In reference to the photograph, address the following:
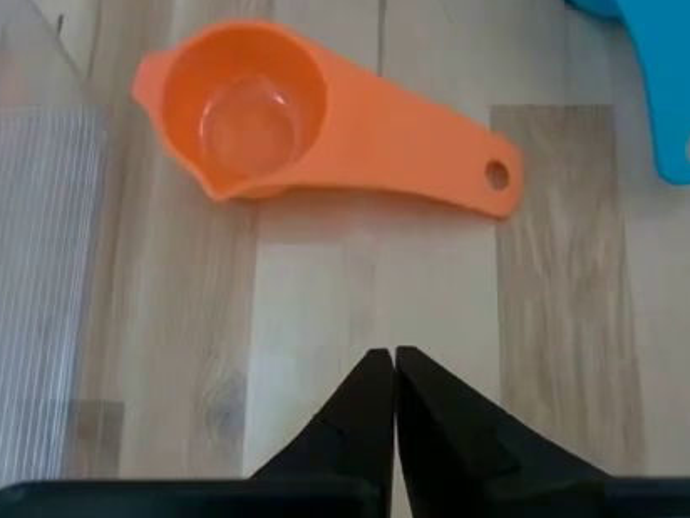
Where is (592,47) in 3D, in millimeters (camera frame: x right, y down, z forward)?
(96, -82, 212)

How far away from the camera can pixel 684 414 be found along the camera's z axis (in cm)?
17.4

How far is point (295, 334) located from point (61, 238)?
0.322 feet

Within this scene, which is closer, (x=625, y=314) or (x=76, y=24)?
(x=625, y=314)

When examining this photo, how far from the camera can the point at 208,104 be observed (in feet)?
0.659

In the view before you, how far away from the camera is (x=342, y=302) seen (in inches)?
7.53

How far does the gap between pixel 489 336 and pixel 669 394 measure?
60 millimetres

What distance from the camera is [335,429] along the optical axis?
0.069 metres

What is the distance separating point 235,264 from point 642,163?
0.153m

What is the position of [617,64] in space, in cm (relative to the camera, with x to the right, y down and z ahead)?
(10.4, -7.4, 21.0)

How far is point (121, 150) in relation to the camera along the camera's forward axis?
21.4 cm

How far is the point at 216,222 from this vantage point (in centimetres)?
20.3

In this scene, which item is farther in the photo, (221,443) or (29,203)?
(29,203)

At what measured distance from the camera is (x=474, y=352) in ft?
0.602

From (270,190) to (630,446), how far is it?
14.5cm

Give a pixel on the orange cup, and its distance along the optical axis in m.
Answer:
(287, 129), 0.206 m

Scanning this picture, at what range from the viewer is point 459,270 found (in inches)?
7.54
